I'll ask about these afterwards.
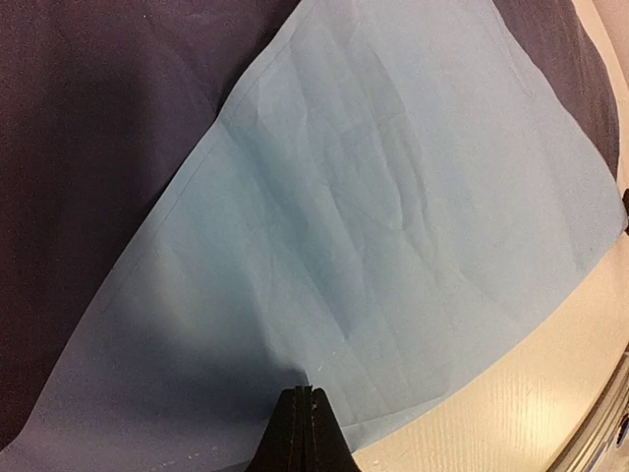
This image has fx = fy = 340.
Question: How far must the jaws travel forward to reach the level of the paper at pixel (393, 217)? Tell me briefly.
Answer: About 0.039 meters.

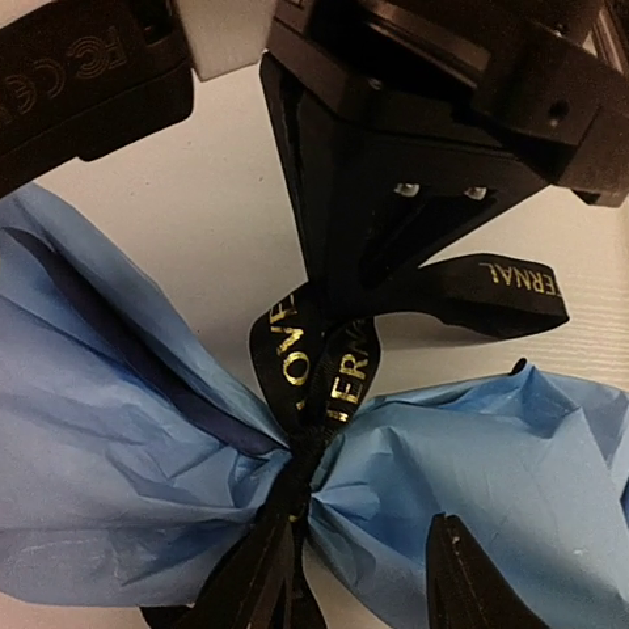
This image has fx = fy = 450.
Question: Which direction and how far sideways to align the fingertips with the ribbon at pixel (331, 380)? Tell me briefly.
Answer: 0.011 meters left or so.

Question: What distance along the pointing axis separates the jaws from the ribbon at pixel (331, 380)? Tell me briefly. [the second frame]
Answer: 0.047 meters or so.

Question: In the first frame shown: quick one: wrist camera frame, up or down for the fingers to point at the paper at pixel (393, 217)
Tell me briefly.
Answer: Should be up.

